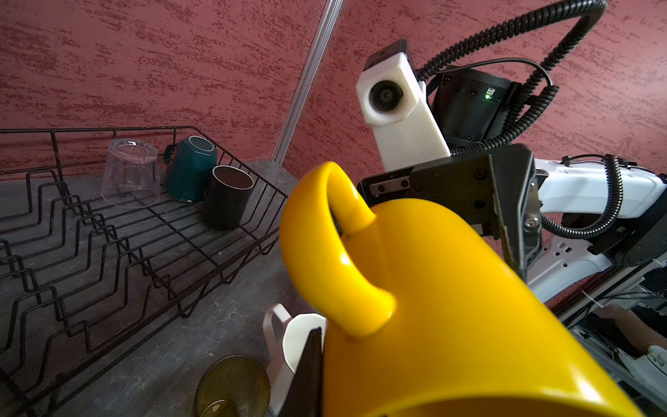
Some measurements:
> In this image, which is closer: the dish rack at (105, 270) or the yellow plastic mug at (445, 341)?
The yellow plastic mug
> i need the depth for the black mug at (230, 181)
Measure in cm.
46.4 centimetres
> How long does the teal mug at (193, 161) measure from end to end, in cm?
12.6 centimetres
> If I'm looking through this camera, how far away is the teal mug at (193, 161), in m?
0.451 metres
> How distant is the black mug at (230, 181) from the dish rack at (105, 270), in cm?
22.3 centimetres
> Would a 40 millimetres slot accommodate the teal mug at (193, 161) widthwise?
Nope
